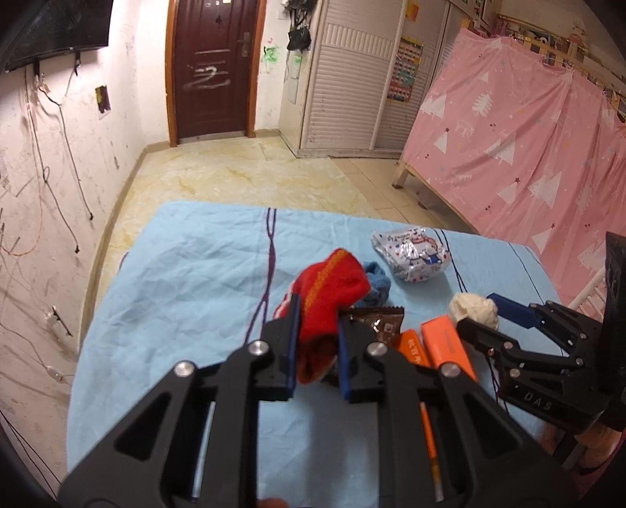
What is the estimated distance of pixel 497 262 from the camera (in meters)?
0.269

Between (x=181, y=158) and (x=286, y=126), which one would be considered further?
(x=286, y=126)

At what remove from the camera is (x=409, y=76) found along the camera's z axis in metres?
1.784

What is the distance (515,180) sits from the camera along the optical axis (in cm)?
100.9

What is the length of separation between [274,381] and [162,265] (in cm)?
17.0

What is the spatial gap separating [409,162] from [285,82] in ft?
4.559

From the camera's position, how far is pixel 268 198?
1.562 metres

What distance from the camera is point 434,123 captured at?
1412 millimetres

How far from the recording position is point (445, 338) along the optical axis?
144 mm

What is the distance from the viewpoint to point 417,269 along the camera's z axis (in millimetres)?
203

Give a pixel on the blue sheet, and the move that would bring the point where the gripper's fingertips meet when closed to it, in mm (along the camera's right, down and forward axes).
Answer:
[176,281], offset (-116, -6, 45)

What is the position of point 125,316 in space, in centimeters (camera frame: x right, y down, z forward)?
(-15.2, 5.6, 14.1)

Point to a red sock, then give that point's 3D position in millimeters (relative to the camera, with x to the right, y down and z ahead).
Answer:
(333, 297), at (7, 23, 106)

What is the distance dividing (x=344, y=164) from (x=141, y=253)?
6.836 feet

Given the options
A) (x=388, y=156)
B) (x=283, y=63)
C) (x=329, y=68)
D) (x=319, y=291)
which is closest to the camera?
(x=319, y=291)

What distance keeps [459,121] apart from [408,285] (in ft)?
5.261

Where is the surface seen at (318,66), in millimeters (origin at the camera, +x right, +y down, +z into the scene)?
(11, -1387, 1478)

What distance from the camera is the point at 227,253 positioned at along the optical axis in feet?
0.676

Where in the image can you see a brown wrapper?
[378,322]

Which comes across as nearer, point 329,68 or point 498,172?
point 498,172

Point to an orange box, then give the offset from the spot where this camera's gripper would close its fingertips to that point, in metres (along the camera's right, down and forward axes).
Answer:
(446, 344), offset (0.090, 0.033, 0.009)
